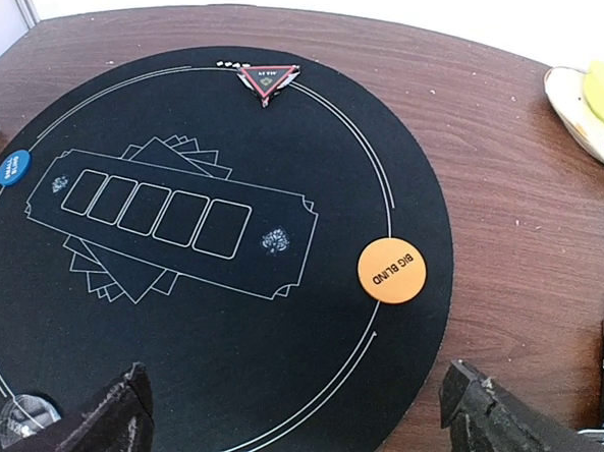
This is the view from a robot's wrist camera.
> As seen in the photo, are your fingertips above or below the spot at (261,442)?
In the photo, the fingertips are above the spot at (261,442).
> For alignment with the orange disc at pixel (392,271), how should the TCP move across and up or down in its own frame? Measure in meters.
The gripper should go 0.066 meters to the right and 0.047 meters down.
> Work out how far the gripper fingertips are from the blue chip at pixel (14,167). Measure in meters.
Roughly 0.379 meters.
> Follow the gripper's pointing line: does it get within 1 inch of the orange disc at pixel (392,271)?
Nope
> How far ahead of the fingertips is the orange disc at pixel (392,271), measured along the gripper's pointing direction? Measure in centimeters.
About 13.0 centimeters along the axis.
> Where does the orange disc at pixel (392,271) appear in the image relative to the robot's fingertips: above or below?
The orange disc at pixel (392,271) appears above the robot's fingertips in the image.
